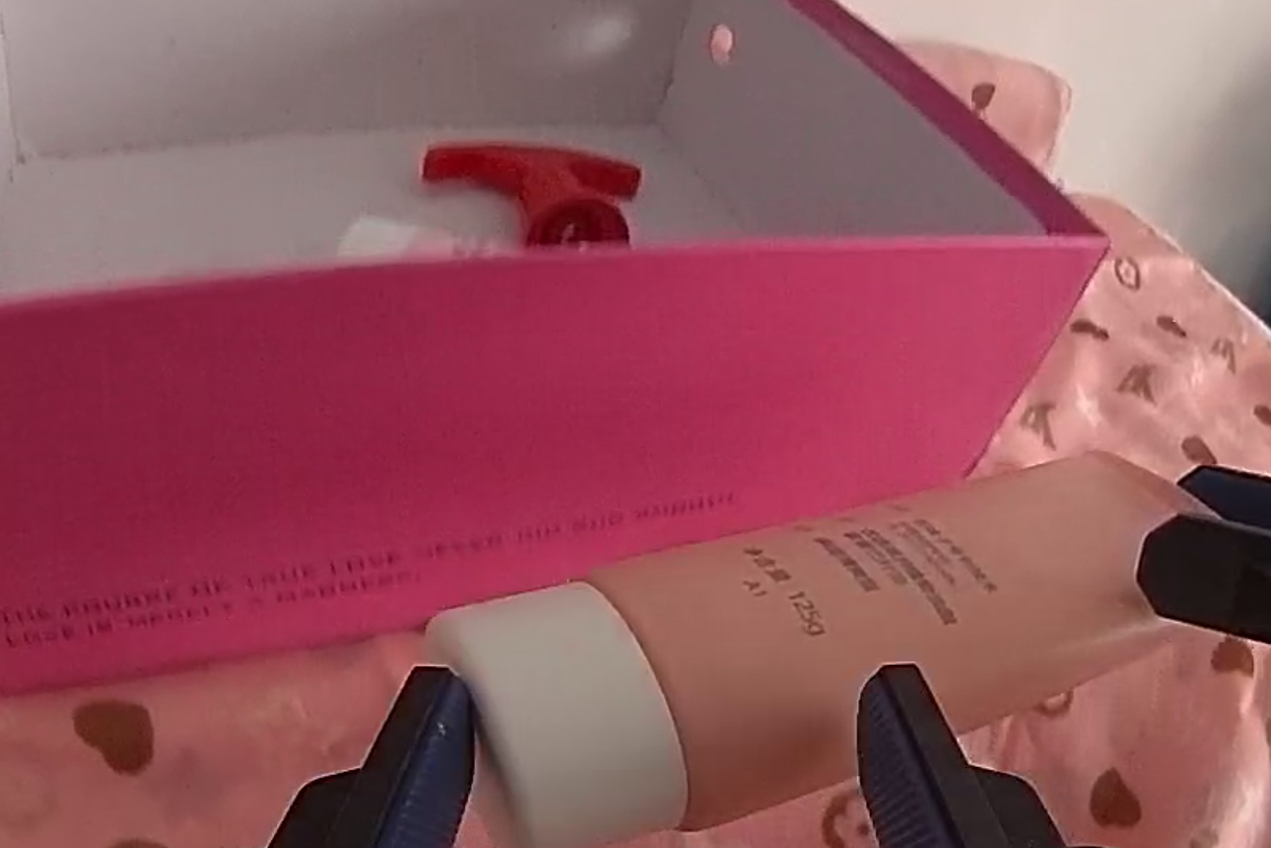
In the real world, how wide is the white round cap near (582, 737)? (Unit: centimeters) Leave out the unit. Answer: 2.4
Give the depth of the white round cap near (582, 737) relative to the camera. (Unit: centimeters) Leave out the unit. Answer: 11.8
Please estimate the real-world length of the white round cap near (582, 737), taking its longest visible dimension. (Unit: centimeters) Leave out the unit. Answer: 3.5
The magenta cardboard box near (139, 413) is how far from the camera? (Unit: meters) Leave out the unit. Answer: 0.149
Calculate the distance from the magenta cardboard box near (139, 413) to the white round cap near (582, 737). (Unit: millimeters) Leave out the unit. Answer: 94
